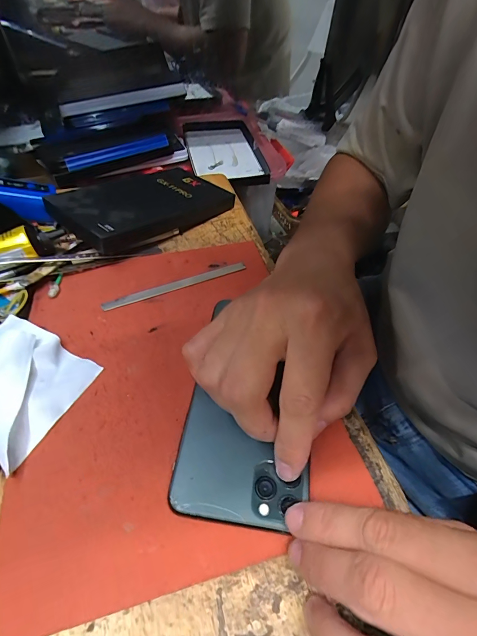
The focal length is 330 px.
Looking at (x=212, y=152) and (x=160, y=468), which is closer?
(x=160, y=468)

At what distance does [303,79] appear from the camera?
1055mm

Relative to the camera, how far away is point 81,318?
0.863 ft

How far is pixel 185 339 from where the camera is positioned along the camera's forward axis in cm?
25.5

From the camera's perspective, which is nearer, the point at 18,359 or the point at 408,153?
the point at 18,359

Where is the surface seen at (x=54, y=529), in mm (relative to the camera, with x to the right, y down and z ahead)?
(-94, 108, 171)

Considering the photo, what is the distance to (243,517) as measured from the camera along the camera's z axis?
172mm

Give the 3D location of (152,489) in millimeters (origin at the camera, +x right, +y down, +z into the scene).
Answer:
(-48, 96, 187)

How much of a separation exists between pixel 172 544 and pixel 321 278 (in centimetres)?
16.3

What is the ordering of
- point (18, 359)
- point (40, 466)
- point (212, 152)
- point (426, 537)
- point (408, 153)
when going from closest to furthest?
1. point (426, 537)
2. point (40, 466)
3. point (18, 359)
4. point (408, 153)
5. point (212, 152)

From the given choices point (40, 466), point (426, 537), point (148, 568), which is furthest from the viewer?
point (40, 466)

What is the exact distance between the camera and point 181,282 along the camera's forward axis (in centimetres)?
29.1

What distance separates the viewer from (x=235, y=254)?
31.9 cm

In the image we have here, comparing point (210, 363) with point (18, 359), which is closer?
point (210, 363)

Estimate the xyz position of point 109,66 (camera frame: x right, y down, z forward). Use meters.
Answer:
(-0.201, -0.393, 0.521)

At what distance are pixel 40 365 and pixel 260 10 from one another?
0.864 m

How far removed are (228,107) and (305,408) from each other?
60.7cm

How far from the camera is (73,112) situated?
436 mm

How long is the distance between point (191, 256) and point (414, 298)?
0.708 feet

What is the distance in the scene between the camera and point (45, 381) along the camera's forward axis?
221mm

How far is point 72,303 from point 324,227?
0.212 meters

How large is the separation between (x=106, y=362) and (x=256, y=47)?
0.834 metres

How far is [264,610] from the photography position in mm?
159
